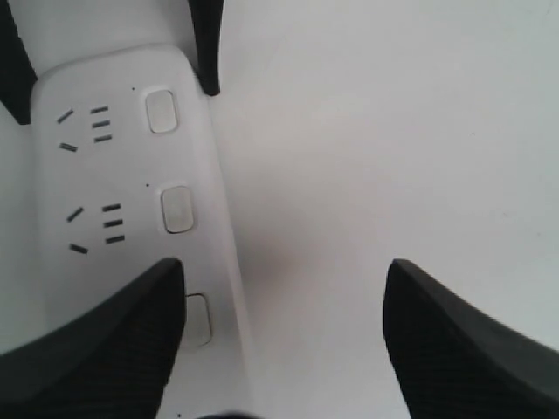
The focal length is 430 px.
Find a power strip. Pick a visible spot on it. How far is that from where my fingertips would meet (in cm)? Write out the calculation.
Where the fingertips would meet: at (284, 313), depth ≈ 12.0 cm
Power strip: at (131, 192), depth ≈ 16.9 cm
Forward = object depth − fingertip depth = 16.9 − 12.0 = 4.9 cm
Right of the fingertips ≈ -5.9 cm
Down from the fingertips ≈ -3.4 cm
Total distance = √(forward² + right² + down²) = √(4.9² + (-5.9)² + (-3.4)²) = 8.4 cm
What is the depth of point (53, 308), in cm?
16.2
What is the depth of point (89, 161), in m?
0.17
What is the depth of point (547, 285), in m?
0.18
